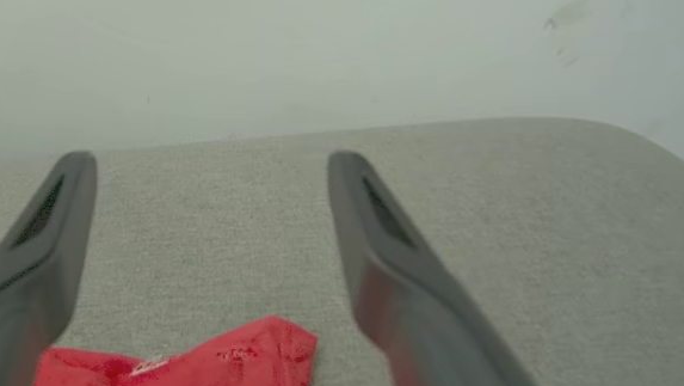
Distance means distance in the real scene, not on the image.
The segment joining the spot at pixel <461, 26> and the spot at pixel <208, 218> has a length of 38 centimetres.
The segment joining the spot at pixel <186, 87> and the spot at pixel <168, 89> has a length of 2 centimetres.
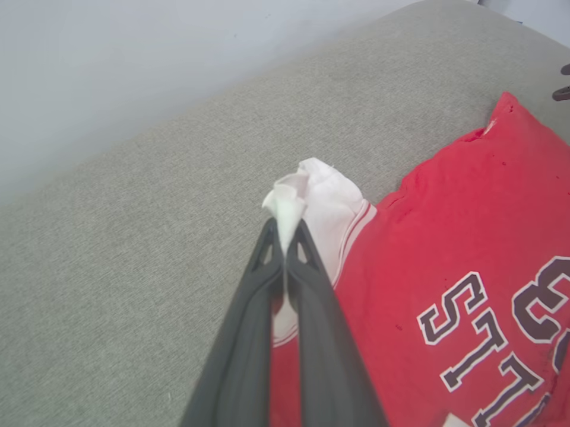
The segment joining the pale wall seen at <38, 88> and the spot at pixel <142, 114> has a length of 14 centimetres.
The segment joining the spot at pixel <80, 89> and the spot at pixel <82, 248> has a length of 28 centimetres.
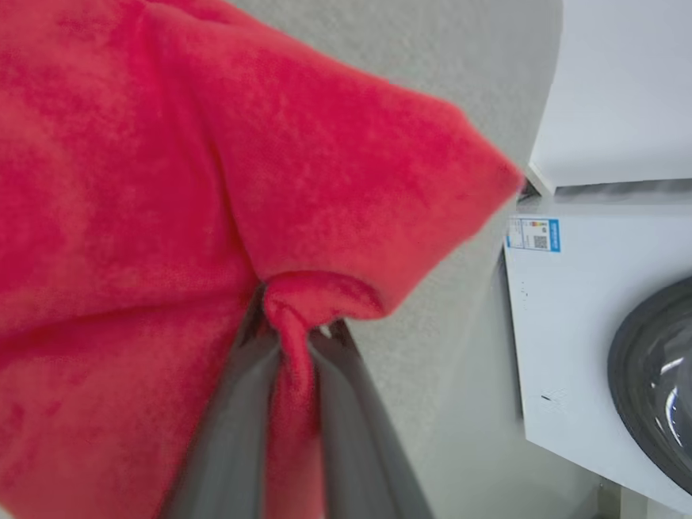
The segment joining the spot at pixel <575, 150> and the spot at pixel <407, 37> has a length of 73 centimetres.
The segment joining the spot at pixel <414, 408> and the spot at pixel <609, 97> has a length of 66 centimetres.
